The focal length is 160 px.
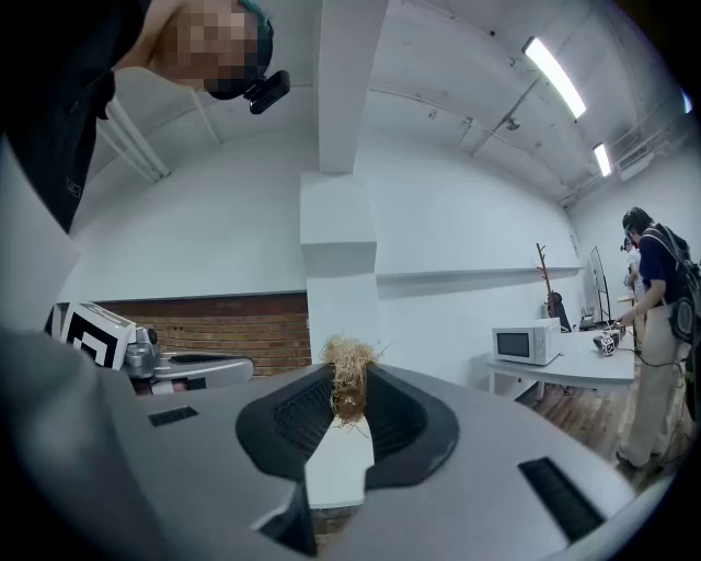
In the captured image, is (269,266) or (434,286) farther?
(434,286)

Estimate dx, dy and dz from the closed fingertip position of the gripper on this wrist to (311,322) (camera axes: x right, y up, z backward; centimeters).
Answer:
(-20.5, -17.2, -75.5)

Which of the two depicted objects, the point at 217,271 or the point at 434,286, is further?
the point at 434,286

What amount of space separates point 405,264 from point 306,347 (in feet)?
2.73

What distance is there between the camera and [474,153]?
1528 millimetres

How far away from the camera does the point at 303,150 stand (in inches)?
47.63

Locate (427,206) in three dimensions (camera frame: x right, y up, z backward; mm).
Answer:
(612, 596, -1189)

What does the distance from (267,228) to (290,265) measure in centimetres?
32.0

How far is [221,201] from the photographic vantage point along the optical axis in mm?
1016

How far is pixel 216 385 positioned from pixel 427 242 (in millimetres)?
1249

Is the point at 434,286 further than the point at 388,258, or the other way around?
the point at 434,286

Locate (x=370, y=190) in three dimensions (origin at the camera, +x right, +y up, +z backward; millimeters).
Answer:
(148, 684, -1149)

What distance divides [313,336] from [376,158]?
151.1cm

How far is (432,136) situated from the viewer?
144.5 centimetres

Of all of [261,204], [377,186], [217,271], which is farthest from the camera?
[377,186]

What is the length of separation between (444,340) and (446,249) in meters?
0.68

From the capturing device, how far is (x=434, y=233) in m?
1.13

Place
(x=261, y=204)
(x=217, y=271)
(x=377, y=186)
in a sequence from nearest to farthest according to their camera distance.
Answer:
(x=217, y=271) → (x=261, y=204) → (x=377, y=186)

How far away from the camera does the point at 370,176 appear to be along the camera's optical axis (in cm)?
119.0

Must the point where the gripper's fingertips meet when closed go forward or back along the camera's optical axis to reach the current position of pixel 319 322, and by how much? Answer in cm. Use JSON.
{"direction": "forward", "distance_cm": 76.0}

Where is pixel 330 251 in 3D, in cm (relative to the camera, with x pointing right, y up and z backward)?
(-10.8, 15.3, -84.4)

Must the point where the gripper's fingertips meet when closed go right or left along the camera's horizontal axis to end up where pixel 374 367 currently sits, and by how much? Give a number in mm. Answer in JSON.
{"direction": "right", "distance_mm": 22}

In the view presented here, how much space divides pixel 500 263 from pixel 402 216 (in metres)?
1.01

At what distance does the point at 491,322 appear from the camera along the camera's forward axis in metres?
1.20

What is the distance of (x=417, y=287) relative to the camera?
1.17 m

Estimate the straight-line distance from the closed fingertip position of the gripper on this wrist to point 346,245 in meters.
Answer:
0.77

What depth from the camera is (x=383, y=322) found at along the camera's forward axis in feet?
3.54
